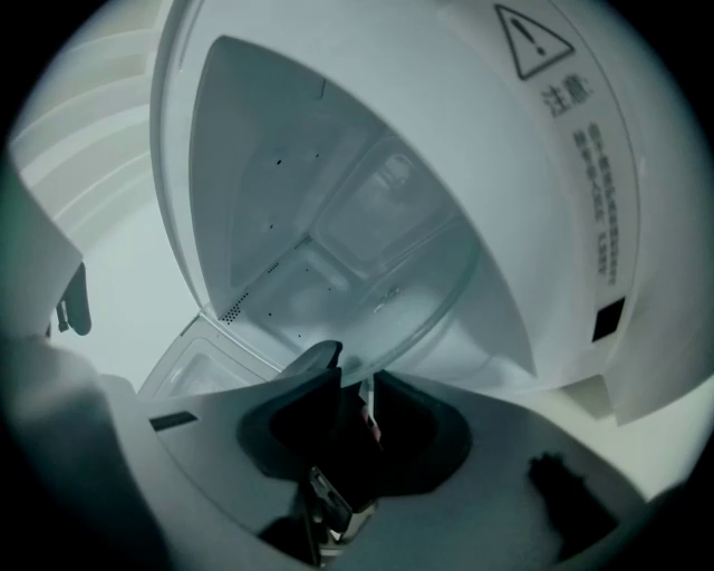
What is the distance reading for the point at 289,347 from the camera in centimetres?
25.4

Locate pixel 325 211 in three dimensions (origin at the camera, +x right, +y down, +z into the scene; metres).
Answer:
(-0.067, -0.145, 0.308)

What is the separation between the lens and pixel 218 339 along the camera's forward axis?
189 millimetres

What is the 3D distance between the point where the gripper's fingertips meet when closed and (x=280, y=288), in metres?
0.23

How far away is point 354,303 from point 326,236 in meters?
0.16

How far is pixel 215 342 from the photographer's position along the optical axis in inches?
7.31

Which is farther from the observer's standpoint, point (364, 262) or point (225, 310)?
point (364, 262)

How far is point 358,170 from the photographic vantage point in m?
0.24

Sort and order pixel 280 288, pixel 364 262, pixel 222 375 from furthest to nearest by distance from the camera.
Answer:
pixel 364 262
pixel 280 288
pixel 222 375

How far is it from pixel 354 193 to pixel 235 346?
0.31 meters

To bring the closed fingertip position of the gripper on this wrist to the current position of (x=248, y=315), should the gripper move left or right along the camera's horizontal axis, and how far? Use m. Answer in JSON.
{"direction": "left", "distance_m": 0.161}

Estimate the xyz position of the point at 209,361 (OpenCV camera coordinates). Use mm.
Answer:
(-206, 104, 173)

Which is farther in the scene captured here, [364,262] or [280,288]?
[364,262]

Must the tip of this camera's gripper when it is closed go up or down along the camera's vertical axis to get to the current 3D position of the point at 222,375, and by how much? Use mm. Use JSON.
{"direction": "down", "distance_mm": 71}

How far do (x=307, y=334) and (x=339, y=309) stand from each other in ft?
0.30

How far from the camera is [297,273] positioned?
1.070 feet

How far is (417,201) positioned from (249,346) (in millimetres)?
347

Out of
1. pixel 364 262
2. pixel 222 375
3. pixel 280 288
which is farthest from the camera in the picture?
pixel 364 262

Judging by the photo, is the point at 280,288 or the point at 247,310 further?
the point at 280,288

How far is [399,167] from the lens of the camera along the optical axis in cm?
22.5

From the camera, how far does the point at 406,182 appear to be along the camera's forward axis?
239 mm

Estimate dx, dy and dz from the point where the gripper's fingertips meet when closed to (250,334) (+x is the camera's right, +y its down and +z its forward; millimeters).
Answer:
(-153, 18, 111)

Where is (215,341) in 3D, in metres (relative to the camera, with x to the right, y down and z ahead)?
(-0.200, 0.078, 0.186)

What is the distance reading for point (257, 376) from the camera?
0.674 feet

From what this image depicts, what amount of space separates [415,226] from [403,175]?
9.3 cm

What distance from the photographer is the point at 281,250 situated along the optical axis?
280 millimetres

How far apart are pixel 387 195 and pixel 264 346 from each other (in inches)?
12.29
